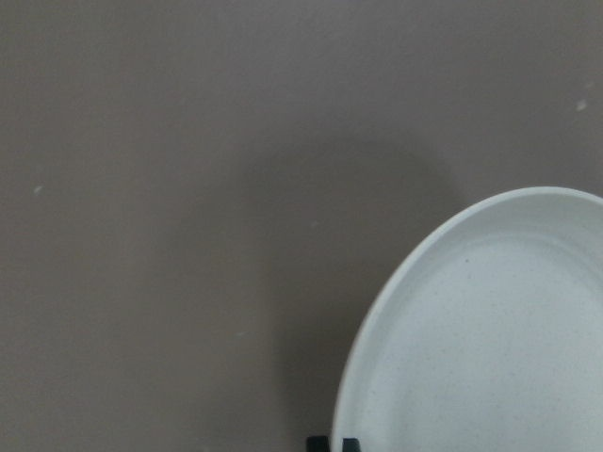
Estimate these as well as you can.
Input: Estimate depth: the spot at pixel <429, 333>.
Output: Roughly 7.2 inches from the viewpoint.
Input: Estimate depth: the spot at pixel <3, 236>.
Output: Roughly 6.4 inches from the viewpoint.
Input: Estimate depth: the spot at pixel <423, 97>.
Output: Roughly 9.3 inches from the viewpoint.
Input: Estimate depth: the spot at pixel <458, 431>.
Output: Roughly 7.4 inches from the viewpoint.
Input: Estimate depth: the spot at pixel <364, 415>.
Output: Roughly 6.8 inches from the viewpoint.
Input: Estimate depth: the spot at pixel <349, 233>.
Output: Roughly 8.8 inches from the viewpoint.
